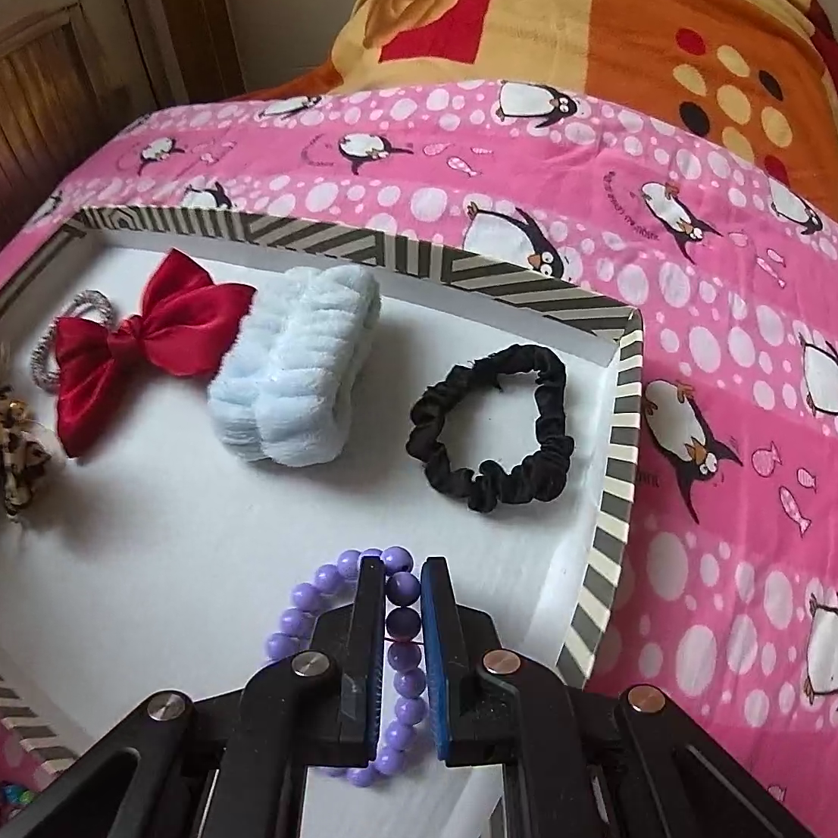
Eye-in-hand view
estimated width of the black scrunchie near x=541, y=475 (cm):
6
